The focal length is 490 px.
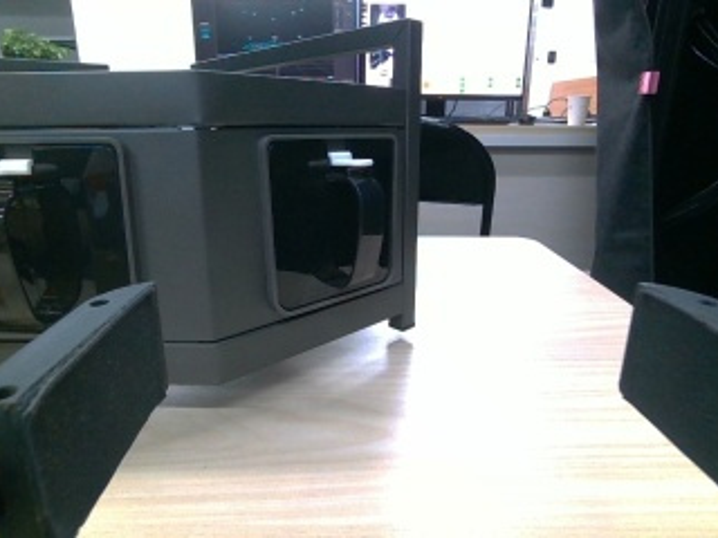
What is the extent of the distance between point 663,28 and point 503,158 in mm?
560

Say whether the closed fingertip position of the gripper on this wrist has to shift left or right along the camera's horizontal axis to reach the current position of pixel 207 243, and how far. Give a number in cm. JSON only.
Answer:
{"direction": "left", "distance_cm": 6.7}

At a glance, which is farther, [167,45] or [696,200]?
[167,45]

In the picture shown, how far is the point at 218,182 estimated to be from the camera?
19.7 cm

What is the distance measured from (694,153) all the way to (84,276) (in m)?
1.430

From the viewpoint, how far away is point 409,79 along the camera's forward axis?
0.881 feet

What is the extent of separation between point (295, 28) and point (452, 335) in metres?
1.802

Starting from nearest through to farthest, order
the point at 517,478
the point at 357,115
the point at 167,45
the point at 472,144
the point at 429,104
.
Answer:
the point at 517,478, the point at 357,115, the point at 472,144, the point at 429,104, the point at 167,45

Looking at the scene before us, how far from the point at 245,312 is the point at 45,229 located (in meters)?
0.090

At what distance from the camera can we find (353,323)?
27.1 centimetres

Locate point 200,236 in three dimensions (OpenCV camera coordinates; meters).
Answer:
(-0.064, -0.013, 0.196)

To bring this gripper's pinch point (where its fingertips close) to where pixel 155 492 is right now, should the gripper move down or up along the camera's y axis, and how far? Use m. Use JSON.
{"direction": "down", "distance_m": 0.071}

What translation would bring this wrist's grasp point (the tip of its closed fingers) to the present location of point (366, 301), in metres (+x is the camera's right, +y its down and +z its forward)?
(-0.002, 0.012, 0.165)

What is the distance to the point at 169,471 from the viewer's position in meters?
0.178

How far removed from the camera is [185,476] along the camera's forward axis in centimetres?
17.6

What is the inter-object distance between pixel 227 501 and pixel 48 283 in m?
0.123

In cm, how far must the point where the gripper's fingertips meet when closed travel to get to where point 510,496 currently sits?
10.3

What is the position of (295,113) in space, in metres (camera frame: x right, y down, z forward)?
(-0.029, -0.070, 0.219)

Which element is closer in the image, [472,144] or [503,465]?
[503,465]

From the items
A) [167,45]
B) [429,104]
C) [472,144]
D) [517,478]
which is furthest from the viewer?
[167,45]

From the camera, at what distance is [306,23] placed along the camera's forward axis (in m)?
1.808

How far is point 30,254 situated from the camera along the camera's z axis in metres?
0.201

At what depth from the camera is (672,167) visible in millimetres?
1262

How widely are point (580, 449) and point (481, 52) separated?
180.9 cm

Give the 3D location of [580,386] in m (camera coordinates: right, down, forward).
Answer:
(0.110, 0.058, 0.245)

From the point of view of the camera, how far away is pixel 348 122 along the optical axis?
245 millimetres

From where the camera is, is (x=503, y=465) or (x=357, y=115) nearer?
(x=503, y=465)
